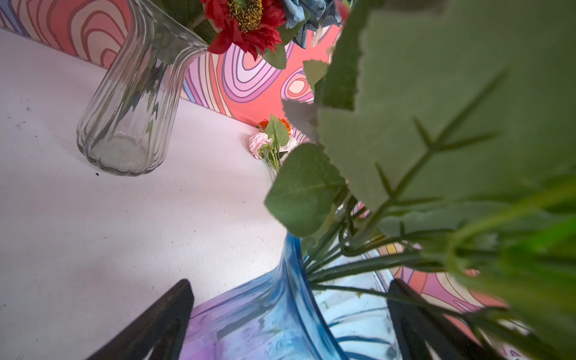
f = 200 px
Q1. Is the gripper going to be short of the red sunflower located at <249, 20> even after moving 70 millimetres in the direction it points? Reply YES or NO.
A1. YES

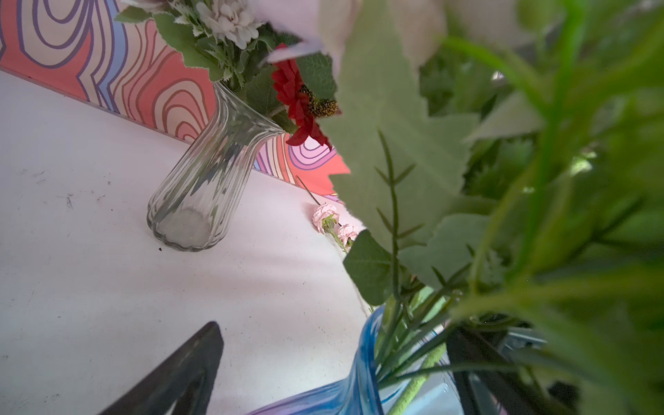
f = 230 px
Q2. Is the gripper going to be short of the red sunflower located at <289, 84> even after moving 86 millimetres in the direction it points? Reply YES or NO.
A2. YES

